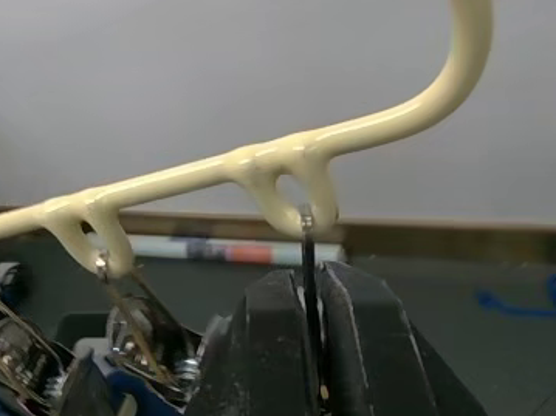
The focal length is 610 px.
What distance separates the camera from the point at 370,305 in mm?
83

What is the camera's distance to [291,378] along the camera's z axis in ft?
0.225

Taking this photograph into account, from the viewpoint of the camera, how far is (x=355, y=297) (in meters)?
0.085

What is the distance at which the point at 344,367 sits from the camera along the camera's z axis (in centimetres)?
7.3

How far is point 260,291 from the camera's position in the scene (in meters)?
0.087

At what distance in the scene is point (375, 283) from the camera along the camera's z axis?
0.301 feet
